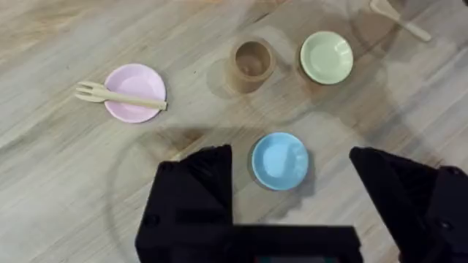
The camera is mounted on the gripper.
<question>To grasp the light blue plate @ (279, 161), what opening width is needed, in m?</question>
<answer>0.082</answer>
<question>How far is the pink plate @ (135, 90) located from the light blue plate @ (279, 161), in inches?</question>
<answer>8.5</answer>
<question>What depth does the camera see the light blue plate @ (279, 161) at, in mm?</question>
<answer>370</answer>
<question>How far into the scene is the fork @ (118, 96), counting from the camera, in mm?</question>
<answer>339</answer>
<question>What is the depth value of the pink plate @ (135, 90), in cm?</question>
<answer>35.5</answer>
